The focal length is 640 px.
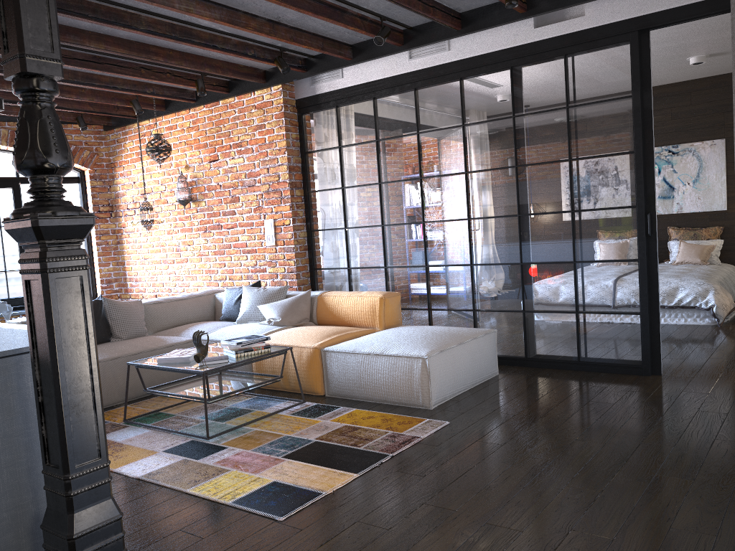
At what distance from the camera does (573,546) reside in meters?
2.23

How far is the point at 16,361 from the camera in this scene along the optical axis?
2138mm

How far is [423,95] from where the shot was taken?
531 cm

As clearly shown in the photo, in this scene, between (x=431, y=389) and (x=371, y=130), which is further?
(x=371, y=130)

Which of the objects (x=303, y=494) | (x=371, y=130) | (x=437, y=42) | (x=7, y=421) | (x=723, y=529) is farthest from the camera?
(x=371, y=130)

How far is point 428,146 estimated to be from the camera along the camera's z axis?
533 centimetres

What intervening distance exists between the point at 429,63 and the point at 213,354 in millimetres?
2909

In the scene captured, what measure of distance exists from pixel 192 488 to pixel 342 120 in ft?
12.5

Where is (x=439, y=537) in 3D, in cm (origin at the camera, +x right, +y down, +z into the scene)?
(27, 96, 236)

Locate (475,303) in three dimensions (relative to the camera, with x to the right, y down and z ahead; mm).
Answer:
(886, 193, 5219)

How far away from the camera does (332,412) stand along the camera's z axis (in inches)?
160

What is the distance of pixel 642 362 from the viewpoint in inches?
176

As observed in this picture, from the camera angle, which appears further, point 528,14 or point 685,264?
point 685,264

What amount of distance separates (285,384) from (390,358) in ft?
3.18

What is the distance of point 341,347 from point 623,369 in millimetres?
2027

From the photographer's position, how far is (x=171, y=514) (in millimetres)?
2736

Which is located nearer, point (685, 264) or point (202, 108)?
point (202, 108)

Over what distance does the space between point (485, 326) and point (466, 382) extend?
0.91 m

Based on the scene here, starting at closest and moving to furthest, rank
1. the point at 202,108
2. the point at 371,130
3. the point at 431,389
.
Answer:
the point at 431,389
the point at 371,130
the point at 202,108

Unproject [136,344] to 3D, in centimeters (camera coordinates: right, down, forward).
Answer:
(-182, 51, 501)

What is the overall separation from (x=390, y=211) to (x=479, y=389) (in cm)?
191

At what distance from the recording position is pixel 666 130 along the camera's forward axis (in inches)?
318

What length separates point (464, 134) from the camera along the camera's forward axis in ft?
16.8
